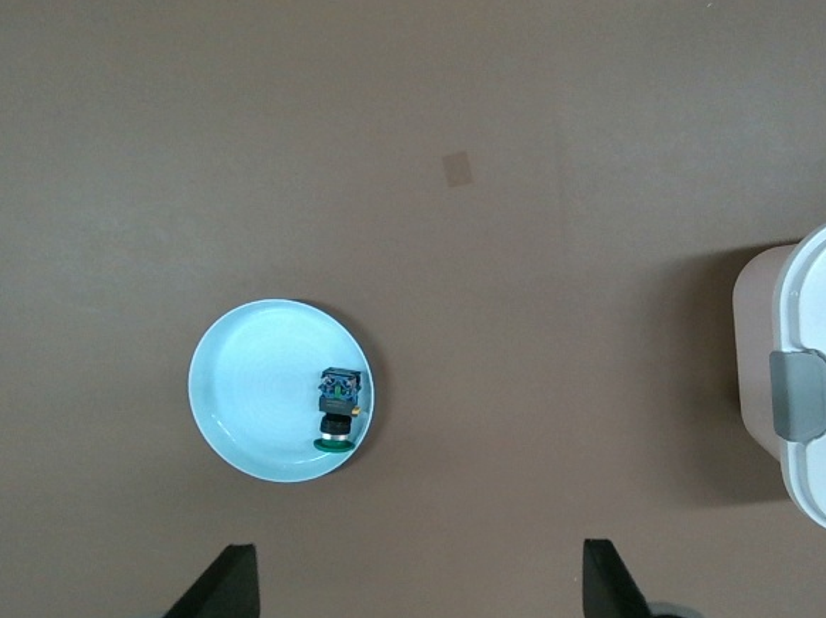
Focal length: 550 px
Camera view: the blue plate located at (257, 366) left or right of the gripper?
left
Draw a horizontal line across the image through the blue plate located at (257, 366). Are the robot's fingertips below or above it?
below
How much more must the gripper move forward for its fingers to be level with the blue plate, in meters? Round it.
0.39
